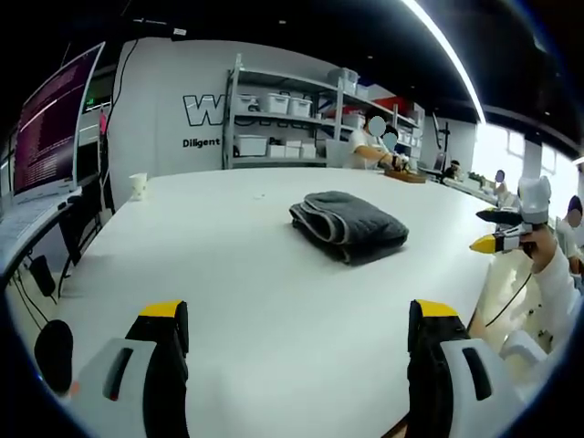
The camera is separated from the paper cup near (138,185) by 47 cm.
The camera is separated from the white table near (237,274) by 25 cm.
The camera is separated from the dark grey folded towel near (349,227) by 28 cm.
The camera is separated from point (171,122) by 193 cm.
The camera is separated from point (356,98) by 255 cm.
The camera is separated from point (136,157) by 178 cm.
